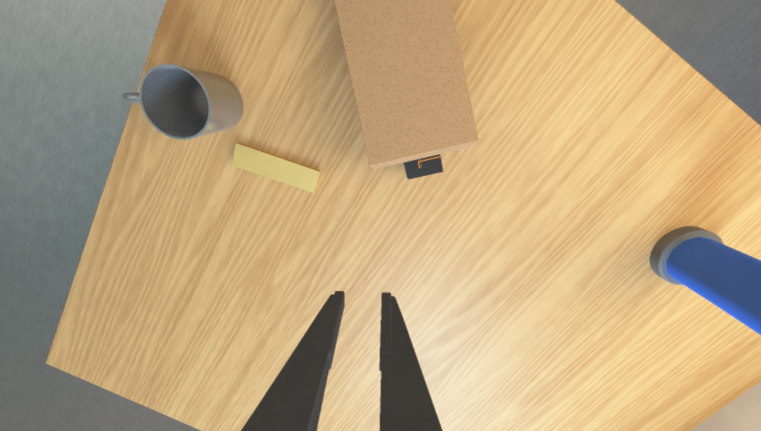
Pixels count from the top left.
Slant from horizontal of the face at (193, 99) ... 0 degrees
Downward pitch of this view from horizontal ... 70 degrees
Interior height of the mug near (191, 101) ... 8 centimeters
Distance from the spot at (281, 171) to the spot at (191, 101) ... 14 centimeters
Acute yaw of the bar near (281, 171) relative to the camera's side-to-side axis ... 19 degrees
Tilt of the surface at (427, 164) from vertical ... 90 degrees
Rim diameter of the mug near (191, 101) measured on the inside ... 7 centimeters
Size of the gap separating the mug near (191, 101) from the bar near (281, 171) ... 2 centimeters
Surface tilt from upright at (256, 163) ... 90 degrees
